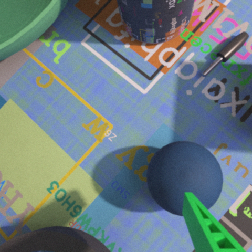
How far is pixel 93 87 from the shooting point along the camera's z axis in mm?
208

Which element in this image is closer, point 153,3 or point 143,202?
point 153,3

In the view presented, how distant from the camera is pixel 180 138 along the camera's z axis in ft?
0.630

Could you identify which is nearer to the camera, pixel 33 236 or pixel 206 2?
pixel 33 236

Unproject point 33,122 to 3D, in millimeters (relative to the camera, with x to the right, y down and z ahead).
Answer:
(-69, -3, 207)

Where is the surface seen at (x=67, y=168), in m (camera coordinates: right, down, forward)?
(-0.041, 0.030, 0.196)

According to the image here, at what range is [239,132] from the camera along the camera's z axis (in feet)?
0.619

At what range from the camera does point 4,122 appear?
210 mm

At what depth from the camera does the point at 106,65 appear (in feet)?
0.692

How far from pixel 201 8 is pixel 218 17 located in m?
0.014

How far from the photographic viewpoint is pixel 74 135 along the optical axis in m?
0.201

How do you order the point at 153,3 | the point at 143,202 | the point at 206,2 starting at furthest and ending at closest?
the point at 206,2
the point at 143,202
the point at 153,3

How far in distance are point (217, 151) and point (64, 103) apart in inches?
4.44

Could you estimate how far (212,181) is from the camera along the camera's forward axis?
14.7 centimetres

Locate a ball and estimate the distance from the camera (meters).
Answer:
(184, 176), 0.145 meters

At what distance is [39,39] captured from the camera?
0.732 ft

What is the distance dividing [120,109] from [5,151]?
0.091 meters

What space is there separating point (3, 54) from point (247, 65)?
0.162m

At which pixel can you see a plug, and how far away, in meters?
(227, 52), 0.193 meters
